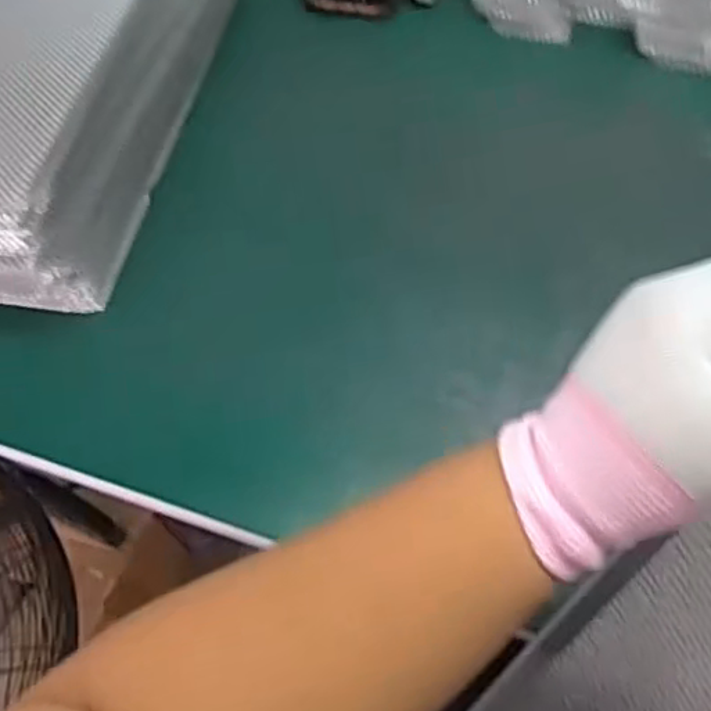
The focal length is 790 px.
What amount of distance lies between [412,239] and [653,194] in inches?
7.01

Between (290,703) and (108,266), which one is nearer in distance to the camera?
(290,703)

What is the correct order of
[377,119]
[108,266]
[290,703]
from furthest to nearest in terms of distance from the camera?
[377,119] > [108,266] > [290,703]

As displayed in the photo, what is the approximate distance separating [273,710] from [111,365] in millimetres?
320

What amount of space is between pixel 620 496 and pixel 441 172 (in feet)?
1.260

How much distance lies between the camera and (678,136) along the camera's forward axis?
0.556m

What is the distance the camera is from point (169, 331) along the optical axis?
21.77 inches

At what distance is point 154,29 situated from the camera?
54.3 centimetres

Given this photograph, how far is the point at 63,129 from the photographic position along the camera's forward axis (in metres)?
0.474

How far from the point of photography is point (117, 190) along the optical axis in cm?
54.0

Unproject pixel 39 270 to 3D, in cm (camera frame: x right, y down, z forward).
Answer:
(-18.3, -5.2, 48.5)

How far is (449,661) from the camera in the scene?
0.283m

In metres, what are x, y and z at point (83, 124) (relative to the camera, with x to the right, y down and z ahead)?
(-0.164, -0.143, 0.490)

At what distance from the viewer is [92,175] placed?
1.672 ft

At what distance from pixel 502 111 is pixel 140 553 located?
72.6 cm

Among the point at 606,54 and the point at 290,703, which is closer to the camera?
the point at 290,703

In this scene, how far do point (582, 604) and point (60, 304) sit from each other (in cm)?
35.6

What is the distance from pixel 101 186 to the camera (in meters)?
0.521

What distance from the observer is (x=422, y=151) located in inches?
23.42

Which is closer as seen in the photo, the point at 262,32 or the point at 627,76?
the point at 627,76

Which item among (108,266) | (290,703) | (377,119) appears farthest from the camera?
(377,119)

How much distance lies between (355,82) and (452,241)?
156mm

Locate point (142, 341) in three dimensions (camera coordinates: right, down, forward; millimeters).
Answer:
(-141, -12, 551)
